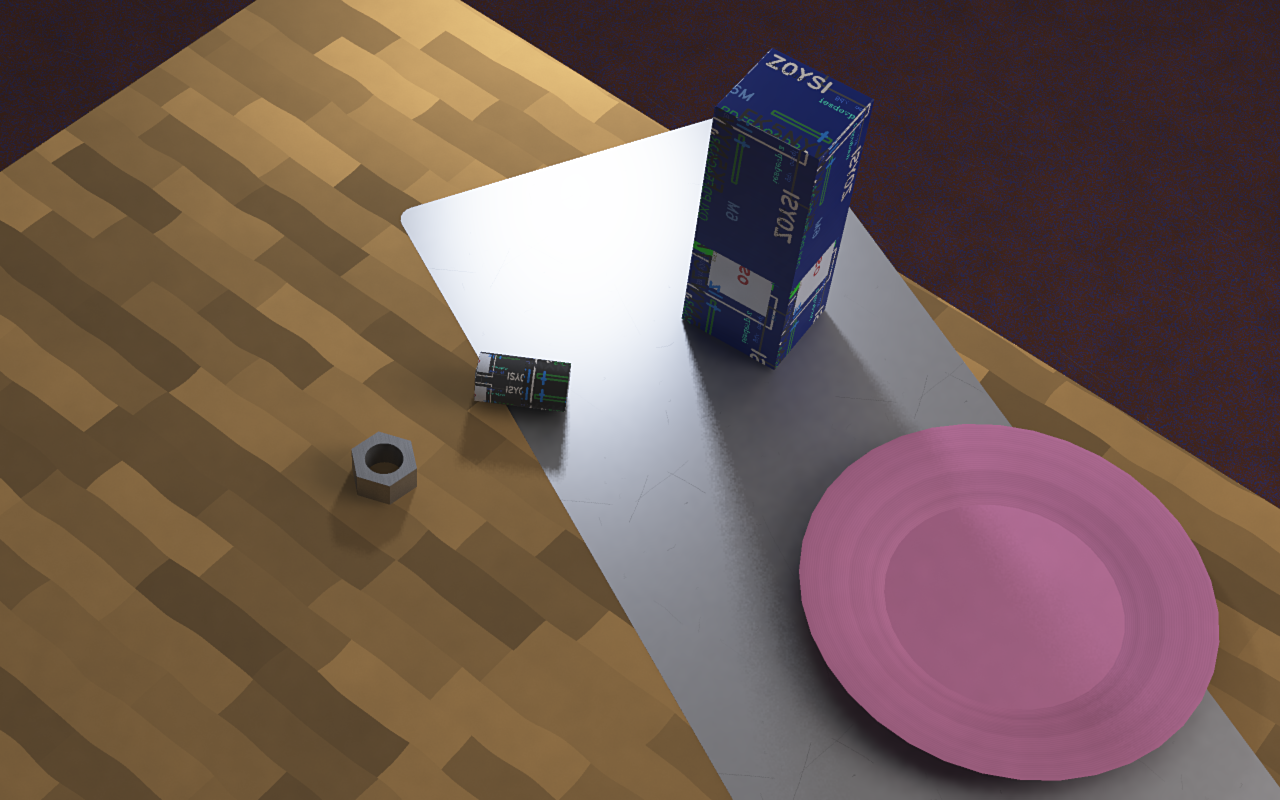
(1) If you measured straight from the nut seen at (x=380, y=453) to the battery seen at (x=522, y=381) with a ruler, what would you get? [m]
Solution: The distance is about 0.1 metres.
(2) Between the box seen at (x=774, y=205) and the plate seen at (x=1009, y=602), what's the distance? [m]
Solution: I'd say 0.3 metres.
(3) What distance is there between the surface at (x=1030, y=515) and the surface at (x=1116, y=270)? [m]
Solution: About 1.4 metres.
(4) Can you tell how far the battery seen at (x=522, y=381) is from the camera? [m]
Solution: Depth: 1.4 metres.
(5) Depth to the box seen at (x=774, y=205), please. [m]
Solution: Approximately 1.4 metres.
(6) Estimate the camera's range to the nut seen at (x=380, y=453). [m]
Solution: The nut seen at (x=380, y=453) sits about 1.4 metres away.
